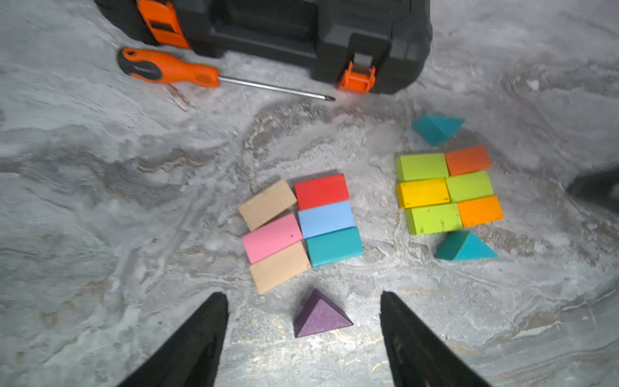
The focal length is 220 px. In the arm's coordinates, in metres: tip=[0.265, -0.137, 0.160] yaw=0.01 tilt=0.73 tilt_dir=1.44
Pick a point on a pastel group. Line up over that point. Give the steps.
Pastel group: at (301, 232)
Going straight down, the gripper lands at: (288, 268)
Error right in the picture ≈ 0.014 m
Error up in the picture ≈ 0.036 m
Picture right, in the arm's axes = (cos(yaw), sin(yaw)) = (cos(0.01), sin(0.01)) = (1.000, 0.010)
Picture up, in the arm's axes = (-sin(yaw), cos(yaw)) = (-0.010, 1.000)
Move = error right × picture right + error up × picture up = 0.014 × (1.000, 0.010) + 0.036 × (-0.010, 1.000) = (0.014, 0.036) m
New position = tip + move = (0.265, -0.137) + (0.014, 0.036) = (0.279, -0.101) m
Distance to move = √(0.014² + 0.036²) = 0.039 m
Already lined up (within 0.02 m)? 0.039 ≥ 0.02, so no
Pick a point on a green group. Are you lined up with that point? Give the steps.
Green group: at (452, 190)
Going straight down, the gripper lands at: (288, 268)
Error right in the picture ≈ 0.199 m
Error up in the picture ≈ 0.082 m
Picture right, in the arm's axes = (cos(yaw), sin(yaw)) = (cos(0.01), sin(0.01)) = (1.000, 0.010)
Picture up, in the arm's axes = (-sin(yaw), cos(yaw)) = (-0.010, 1.000)
Move = error right × picture right + error up × picture up = 0.199 × (1.000, 0.010) + 0.082 × (-0.010, 1.000) = (0.198, 0.084) m
New position = tip + move = (0.265, -0.137) + (0.198, 0.084) = (0.463, -0.053) m
Distance to move = √(0.198² + 0.084²) = 0.215 m
Lined up (within 0.02 m)? 0.215 ≥ 0.02, so no
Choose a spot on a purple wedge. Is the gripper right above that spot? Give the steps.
Purple wedge: at (321, 319)
Going straight down, the gripper lands at: (288, 268)
Error right in the picture ≈ 0.032 m
Error up in the picture ≈ -0.042 m
Picture right, in the arm's axes = (cos(yaw), sin(yaw)) = (cos(0.01), sin(0.01)) = (1.000, 0.010)
Picture up, in the arm's axes = (-sin(yaw), cos(yaw)) = (-0.010, 1.000)
Move = error right × picture right + error up × picture up = 0.032 × (1.000, 0.010) + (-0.042) × (-0.010, 1.000) = (0.032, -0.042) m
New position = tip + move = (0.265, -0.137) + (0.032, -0.042) = (0.297, -0.179) m
Distance to move = √(0.032² + (-0.042)²) = 0.053 m
Lined up (within 0.02 m)? 0.053 ≥ 0.02, so no
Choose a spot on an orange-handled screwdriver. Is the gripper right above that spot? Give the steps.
Orange-handled screwdriver: at (174, 70)
Going straight down, the gripper lands at: (288, 268)
Error right in the picture ≈ -0.136 m
Error up in the picture ≈ 0.205 m
Picture right, in the arm's axes = (cos(yaw), sin(yaw)) = (cos(0.01), sin(0.01)) = (1.000, 0.010)
Picture up, in the arm's axes = (-sin(yaw), cos(yaw)) = (-0.010, 1.000)
Move = error right × picture right + error up × picture up = -0.136 × (1.000, 0.010) + 0.205 × (-0.010, 1.000) = (-0.138, 0.204) m
New position = tip + move = (0.265, -0.137) + (-0.138, 0.204) = (0.127, 0.067) m
Distance to move = √((-0.138)² + 0.204²) = 0.246 m
Lined up (within 0.02 m)? 0.246 ≥ 0.02, so no
